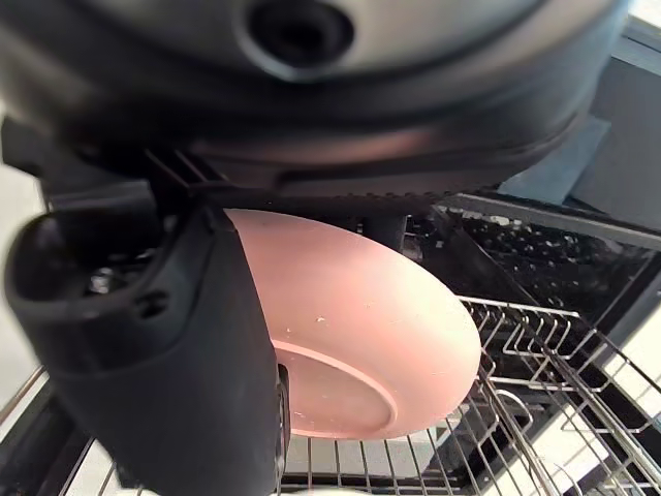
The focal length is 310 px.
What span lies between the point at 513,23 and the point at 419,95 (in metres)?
0.013

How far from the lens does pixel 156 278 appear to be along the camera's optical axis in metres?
0.045

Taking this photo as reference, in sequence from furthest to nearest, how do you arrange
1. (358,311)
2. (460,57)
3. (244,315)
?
1. (358,311)
2. (244,315)
3. (460,57)

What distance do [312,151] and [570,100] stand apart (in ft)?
0.136

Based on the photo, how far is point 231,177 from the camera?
0.057 metres

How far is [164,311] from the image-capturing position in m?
0.047

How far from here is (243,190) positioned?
0.061 m

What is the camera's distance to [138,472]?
0.058 meters

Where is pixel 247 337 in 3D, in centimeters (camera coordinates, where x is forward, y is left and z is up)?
(6.6, 1.7, -1.7)

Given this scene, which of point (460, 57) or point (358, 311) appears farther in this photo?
point (358, 311)

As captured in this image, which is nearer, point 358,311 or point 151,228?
point 151,228

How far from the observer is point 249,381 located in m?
0.067

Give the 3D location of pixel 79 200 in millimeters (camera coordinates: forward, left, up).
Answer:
(48, 38, 9)

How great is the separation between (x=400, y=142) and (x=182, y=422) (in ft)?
0.204

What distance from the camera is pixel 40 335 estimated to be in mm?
43

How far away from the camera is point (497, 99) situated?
0.153 feet

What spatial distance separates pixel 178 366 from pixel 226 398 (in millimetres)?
15

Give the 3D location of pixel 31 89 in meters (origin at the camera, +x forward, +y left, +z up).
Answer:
(0.044, 0.042, 0.024)

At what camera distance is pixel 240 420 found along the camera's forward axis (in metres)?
0.065

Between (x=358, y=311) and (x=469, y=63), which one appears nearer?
(x=469, y=63)

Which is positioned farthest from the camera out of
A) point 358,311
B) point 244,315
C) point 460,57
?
point 358,311

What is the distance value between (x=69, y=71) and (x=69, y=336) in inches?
1.41

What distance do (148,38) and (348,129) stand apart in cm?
2.9
